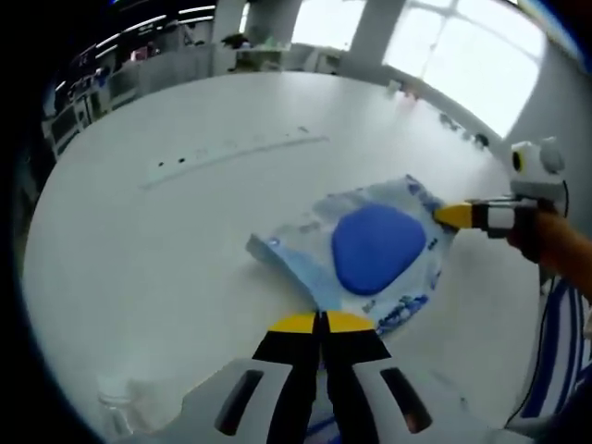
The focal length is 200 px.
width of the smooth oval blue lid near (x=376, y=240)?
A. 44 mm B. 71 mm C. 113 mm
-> B
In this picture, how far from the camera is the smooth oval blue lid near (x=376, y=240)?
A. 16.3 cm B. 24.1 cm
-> A
